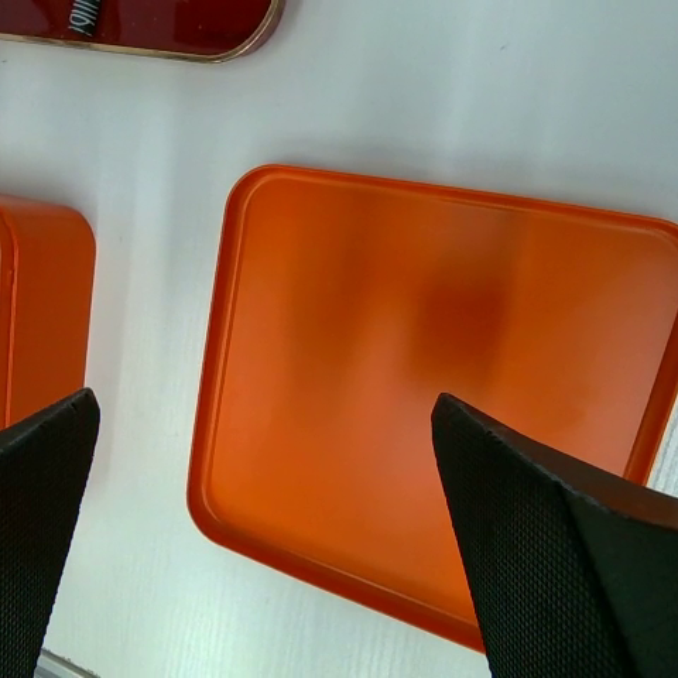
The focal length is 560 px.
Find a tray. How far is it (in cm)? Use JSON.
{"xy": [373, 295], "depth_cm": 23.7}
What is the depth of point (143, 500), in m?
0.306
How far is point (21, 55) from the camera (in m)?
0.292
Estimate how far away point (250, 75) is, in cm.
24.4
